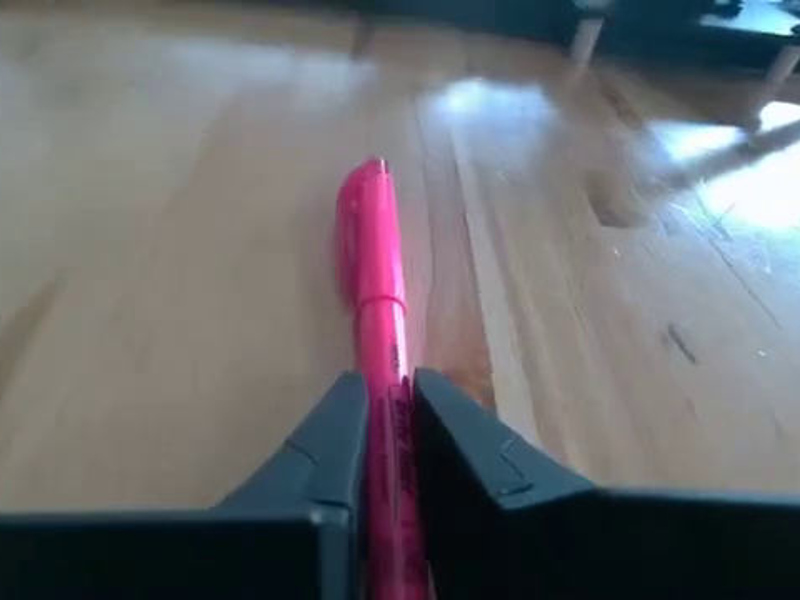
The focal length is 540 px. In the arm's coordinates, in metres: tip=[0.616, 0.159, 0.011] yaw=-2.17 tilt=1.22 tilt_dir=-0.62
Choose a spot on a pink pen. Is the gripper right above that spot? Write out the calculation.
Pink pen: at (372, 250)
Going straight down, the gripper lands at: (385, 393)
Offset right in the picture ≈ -0.005 m
Offset up in the picture ≈ 0.017 m
Picture right, in the arm's axes = (cos(yaw), sin(yaw)) = (cos(-2.17), sin(-2.17)) = (-0.564, -0.826)
Picture up, in the arm's axes = (-sin(yaw), cos(yaw)) = (0.826, -0.564)
Move = offset right × picture right + offset up × picture up = -0.005 × (-0.564, -0.826) + 0.017 × (0.826, -0.564) = (0.017, -0.005) m
New position = tip + move = (0.616, 0.159) + (0.017, -0.005) = (0.633, 0.154) m
Length of the move = √(0.017² + (-0.005)²) = 0.018 m
Lined up (within 0.02 m)? 0.018 < 0.02, so yes
